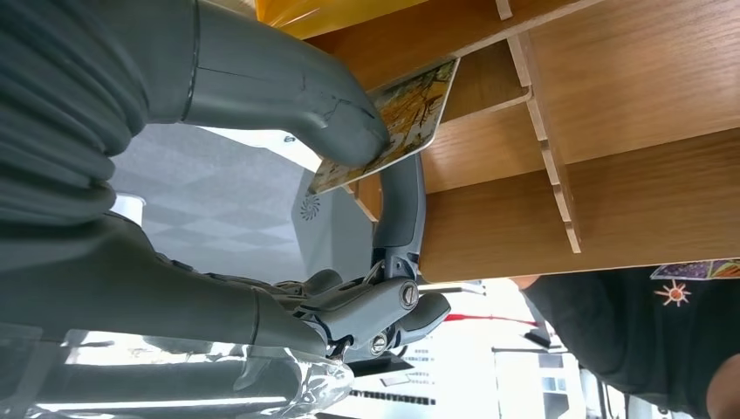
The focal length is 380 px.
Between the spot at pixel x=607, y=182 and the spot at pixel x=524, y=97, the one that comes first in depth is the spot at pixel x=524, y=97.
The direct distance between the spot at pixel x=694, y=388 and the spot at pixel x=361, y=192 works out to 722 millimetres.
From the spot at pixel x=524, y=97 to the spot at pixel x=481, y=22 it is 32 millimetres.
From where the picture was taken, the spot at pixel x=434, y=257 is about 252 millimetres away.
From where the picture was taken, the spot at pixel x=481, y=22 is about 135 millimetres away.
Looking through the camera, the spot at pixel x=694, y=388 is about 602 millimetres away.
